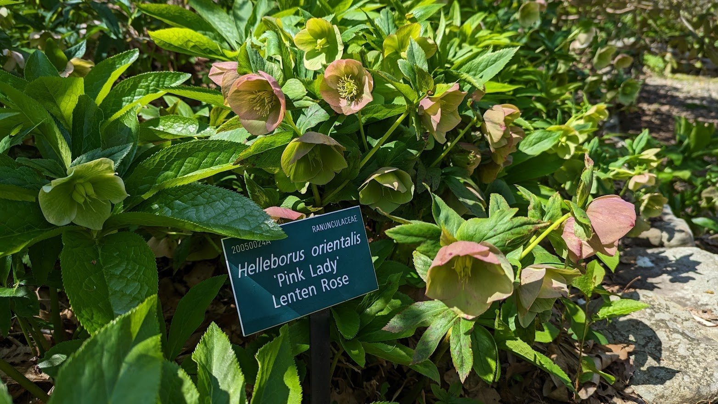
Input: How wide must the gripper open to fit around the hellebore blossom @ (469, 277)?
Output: 6.2 cm.
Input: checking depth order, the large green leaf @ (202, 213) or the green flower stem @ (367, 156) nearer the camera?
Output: The large green leaf.
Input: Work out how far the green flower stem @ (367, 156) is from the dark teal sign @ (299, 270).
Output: 12.4 cm.
